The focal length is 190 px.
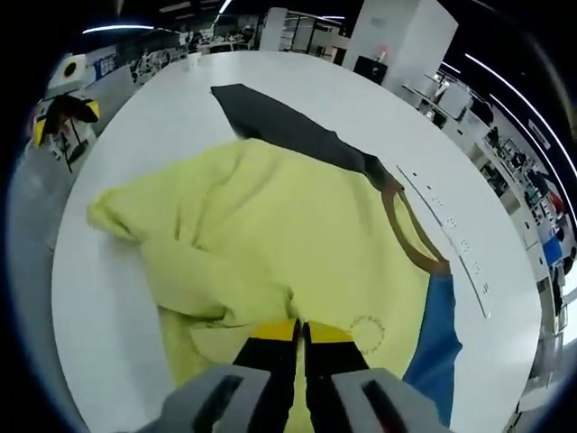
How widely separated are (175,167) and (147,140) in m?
0.125

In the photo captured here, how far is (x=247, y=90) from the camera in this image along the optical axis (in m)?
0.340

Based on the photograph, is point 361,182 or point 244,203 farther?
point 361,182

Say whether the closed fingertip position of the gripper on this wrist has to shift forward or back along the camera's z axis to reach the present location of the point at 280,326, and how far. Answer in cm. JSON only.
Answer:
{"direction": "back", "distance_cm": 3.0}

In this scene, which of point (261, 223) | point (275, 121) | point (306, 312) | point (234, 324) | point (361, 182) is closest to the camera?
point (234, 324)

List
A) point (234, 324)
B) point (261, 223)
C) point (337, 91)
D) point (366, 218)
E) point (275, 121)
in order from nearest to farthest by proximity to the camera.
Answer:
point (234, 324), point (261, 223), point (366, 218), point (275, 121), point (337, 91)

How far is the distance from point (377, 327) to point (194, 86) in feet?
2.077

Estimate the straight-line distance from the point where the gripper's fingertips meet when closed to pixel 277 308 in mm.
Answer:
27

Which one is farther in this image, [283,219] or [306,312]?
[283,219]

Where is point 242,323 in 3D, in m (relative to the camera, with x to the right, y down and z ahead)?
(-0.035, 0.058, 0.106)

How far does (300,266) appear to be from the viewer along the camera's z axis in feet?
0.487

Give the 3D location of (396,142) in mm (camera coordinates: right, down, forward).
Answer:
(203, -183, 327)

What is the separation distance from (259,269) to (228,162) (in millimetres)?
132

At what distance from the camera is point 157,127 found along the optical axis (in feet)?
0.753

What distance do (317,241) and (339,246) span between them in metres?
0.020

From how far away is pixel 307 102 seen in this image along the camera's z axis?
1.132 ft

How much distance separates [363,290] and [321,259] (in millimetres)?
45

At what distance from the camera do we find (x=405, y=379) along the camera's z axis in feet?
0.364

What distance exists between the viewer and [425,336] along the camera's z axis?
0.134m

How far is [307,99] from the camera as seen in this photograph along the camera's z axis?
0.356 metres

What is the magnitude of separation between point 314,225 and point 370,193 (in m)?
0.083

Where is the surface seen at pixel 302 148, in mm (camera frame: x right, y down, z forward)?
(6, -109, 234)

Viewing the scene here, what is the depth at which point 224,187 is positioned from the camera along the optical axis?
17.6 cm

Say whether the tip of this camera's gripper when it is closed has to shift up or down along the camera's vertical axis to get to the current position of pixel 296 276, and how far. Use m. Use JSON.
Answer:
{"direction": "up", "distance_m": 0.021}

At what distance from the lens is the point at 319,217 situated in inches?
6.95

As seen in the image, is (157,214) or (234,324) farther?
(157,214)

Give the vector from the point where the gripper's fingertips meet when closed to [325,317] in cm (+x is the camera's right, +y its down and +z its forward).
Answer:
(0.9, 0.9, 0.4)
